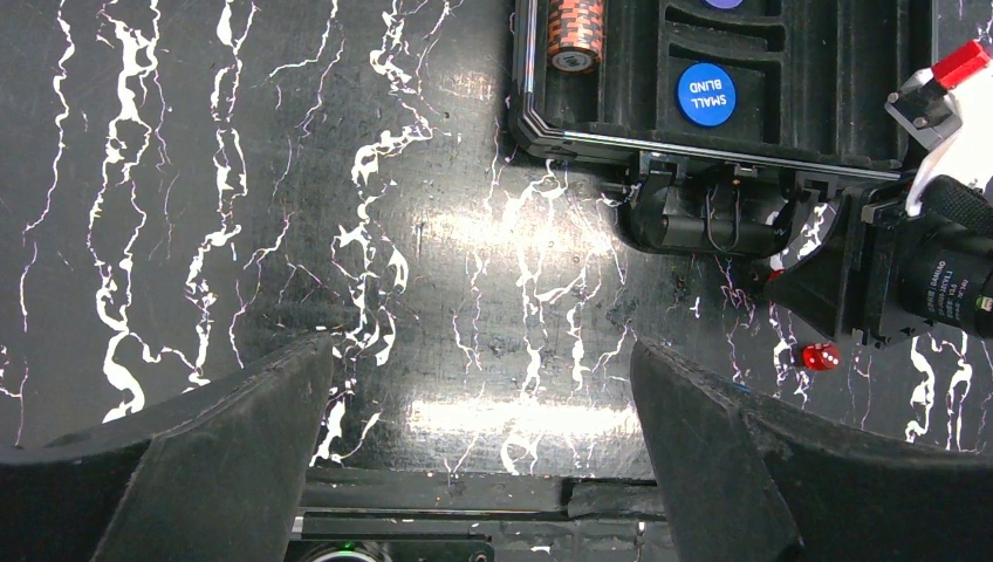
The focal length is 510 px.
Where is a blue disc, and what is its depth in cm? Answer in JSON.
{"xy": [705, 90], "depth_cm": 38.1}
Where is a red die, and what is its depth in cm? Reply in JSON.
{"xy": [822, 356], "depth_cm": 38.8}
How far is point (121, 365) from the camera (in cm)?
31.2
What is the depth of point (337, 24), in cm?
34.4
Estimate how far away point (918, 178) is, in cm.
27.1
